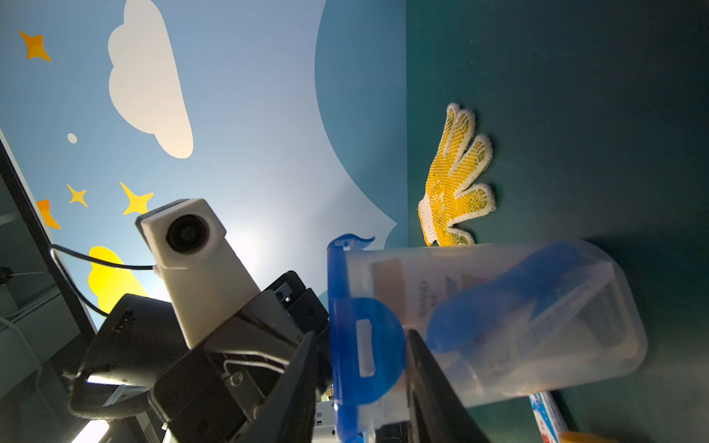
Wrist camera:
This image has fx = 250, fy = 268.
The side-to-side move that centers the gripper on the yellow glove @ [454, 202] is 11.9 cm to the right.
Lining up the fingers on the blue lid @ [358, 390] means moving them 0.1 cm to the right and 0.8 cm down.
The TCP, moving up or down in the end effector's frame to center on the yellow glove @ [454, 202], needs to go 4.2 cm down.
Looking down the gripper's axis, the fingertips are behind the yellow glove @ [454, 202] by 21.3 cm.
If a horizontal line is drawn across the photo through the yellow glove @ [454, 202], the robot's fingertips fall below it.
